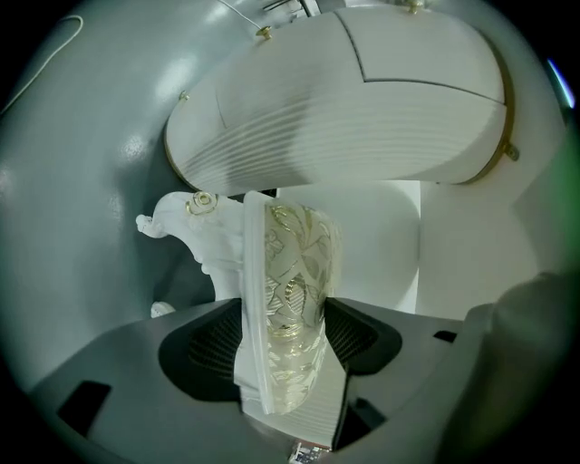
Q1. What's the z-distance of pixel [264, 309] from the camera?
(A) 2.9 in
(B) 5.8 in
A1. (A)

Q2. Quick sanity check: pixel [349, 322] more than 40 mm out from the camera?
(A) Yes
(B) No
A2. (A)

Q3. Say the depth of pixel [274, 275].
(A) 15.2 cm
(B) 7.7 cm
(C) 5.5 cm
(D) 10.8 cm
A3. (B)

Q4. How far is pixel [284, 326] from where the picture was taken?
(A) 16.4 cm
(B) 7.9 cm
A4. (B)

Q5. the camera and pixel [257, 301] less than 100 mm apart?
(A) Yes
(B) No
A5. (A)

